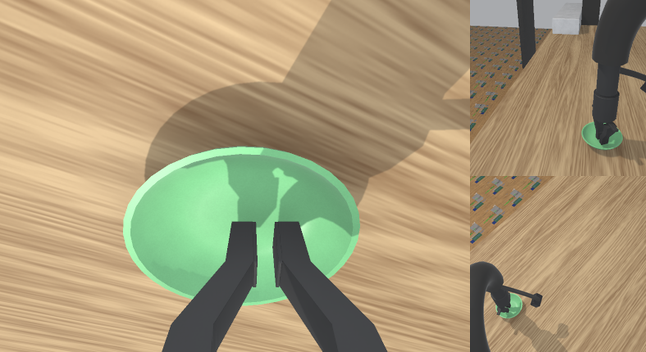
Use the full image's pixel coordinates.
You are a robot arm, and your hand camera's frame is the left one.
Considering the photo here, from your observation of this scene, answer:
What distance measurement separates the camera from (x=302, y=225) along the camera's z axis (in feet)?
0.529

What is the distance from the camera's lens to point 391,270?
0.194 metres

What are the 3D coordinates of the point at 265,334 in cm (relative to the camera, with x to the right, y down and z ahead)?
(2.3, 11.8, 24.2)

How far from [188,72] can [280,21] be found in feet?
0.119

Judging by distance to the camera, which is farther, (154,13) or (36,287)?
(36,287)

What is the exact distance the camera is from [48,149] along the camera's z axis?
0.139 m

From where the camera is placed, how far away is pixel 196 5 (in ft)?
0.342

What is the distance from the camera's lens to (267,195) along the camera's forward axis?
15.0cm

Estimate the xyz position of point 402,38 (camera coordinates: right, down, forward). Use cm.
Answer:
(5.8, -4.8, 11.1)

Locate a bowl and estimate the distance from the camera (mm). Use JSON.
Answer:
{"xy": [226, 190], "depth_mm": 148}

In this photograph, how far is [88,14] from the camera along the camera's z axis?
0.106m

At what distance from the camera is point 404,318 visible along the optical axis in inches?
9.05

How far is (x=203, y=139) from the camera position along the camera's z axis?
0.136 meters

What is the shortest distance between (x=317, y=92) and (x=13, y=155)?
0.129 metres

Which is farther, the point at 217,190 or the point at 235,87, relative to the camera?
the point at 217,190

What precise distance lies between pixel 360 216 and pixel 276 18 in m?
0.106

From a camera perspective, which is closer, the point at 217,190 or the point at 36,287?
the point at 217,190

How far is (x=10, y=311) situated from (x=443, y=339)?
0.316m
